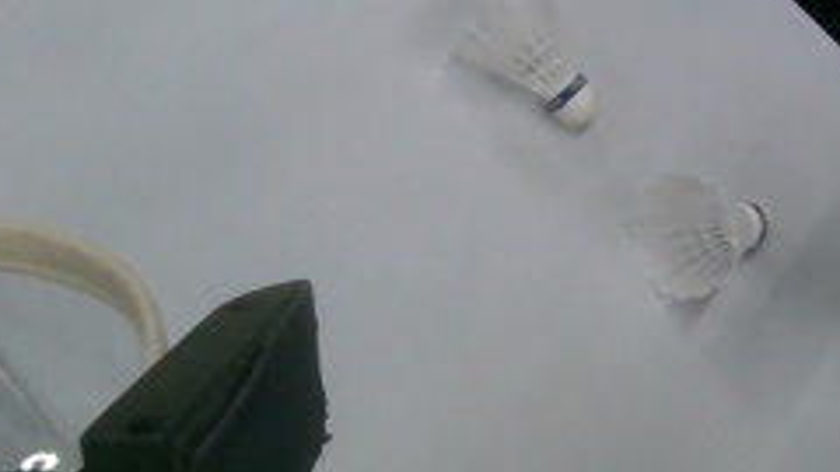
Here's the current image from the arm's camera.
Operator: Is the white shuttlecock at <694, 229> more than 1 inch wide, edge to edge?
Robot: Yes
